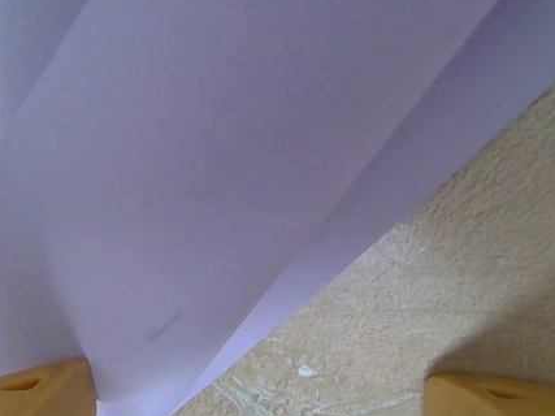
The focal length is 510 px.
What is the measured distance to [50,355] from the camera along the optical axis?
9.7 centimetres

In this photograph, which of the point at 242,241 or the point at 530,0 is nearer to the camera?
the point at 530,0

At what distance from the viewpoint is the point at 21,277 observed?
88 mm

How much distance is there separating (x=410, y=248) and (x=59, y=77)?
55 mm

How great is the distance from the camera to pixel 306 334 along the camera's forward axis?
9.2 centimetres

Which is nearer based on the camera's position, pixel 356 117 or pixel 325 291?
pixel 356 117

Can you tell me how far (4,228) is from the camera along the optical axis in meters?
0.083

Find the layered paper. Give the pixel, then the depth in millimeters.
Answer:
(243, 111), 64 millimeters

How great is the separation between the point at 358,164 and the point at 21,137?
0.049 m

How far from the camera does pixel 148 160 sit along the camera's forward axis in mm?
71

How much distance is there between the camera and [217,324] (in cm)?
8.7

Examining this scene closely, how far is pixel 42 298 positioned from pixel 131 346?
18mm

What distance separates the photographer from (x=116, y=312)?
0.087 metres

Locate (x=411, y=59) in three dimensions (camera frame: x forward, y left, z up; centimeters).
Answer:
(5.7, -1.5, 1.6)

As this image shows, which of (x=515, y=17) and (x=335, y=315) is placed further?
(x=335, y=315)

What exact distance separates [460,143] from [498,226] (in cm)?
1.4

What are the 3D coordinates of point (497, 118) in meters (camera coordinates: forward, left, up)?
(0.060, -0.026, 0.010)

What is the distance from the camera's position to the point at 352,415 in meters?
0.101
